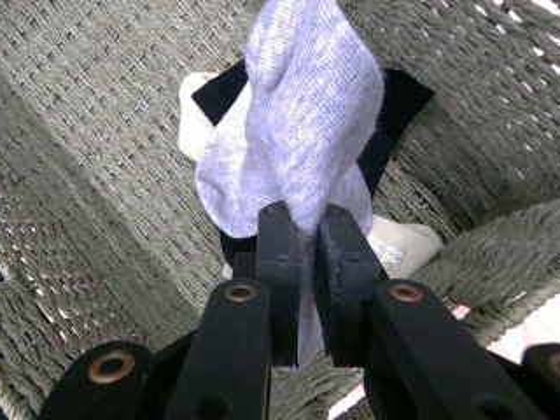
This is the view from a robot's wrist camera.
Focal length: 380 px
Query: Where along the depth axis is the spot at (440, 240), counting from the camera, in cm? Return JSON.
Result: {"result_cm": 24.4}
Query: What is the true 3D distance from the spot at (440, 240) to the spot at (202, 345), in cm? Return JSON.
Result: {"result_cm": 21.7}
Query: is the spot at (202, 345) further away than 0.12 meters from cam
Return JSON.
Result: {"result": false}
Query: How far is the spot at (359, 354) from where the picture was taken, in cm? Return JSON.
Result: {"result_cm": 8.2}
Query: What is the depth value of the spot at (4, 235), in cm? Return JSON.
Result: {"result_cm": 21.5}
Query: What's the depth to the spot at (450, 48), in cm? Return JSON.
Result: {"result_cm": 19.5}
